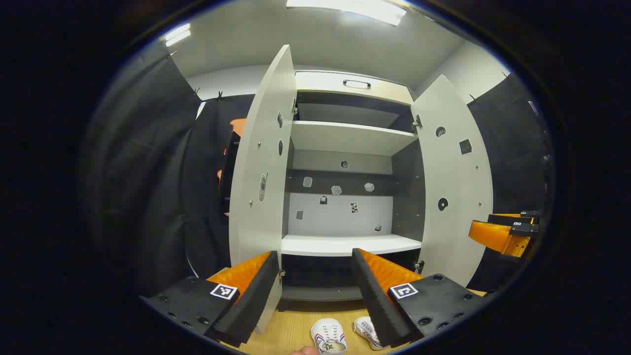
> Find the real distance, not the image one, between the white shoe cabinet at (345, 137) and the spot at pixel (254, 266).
21.6 inches.
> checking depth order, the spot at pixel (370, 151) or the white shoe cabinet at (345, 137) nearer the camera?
The white shoe cabinet at (345, 137).
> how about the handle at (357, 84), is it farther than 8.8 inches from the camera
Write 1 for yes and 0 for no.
1
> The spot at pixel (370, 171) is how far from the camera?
27.4 inches.
